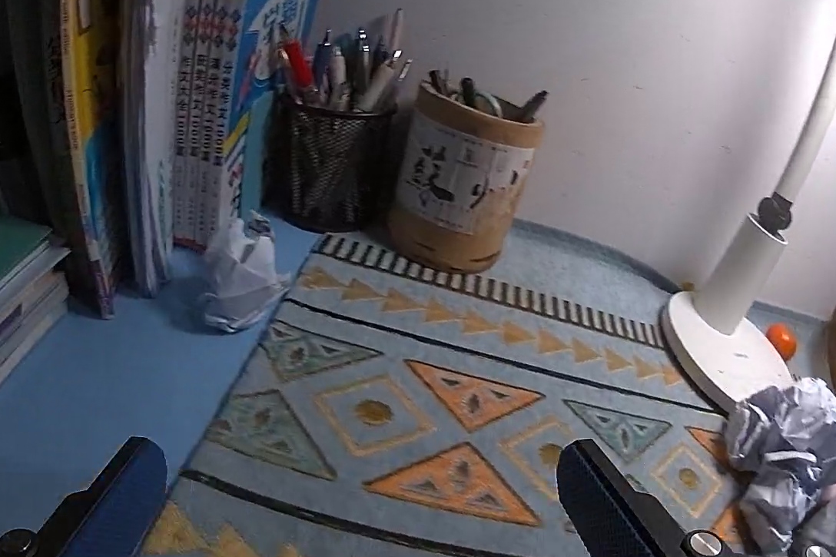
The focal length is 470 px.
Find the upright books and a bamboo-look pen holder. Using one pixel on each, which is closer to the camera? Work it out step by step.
Upright books: pixel (148, 100), depth ~ 19.7 cm
Bamboo-look pen holder: pixel (467, 184), depth ~ 30.4 cm
Compare the depths: 19.7 < 30.4
Closer to the camera: upright books
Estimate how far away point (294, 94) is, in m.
0.316
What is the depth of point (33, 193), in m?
0.223
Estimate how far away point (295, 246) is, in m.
0.344
